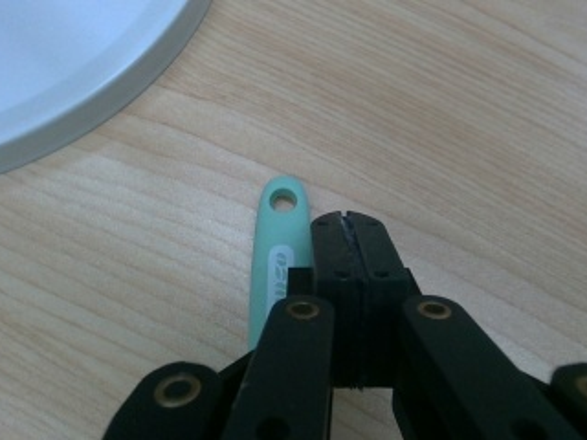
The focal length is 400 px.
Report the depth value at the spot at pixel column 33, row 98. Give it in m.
0.127 m
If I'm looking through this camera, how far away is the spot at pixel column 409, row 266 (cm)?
11.6 cm
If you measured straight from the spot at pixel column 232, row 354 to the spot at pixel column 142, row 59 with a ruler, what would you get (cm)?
9.8 cm
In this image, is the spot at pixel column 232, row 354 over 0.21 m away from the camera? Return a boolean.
false
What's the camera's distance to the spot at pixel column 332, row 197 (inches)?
4.9 in
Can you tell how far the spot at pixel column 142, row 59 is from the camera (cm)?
13.2 cm
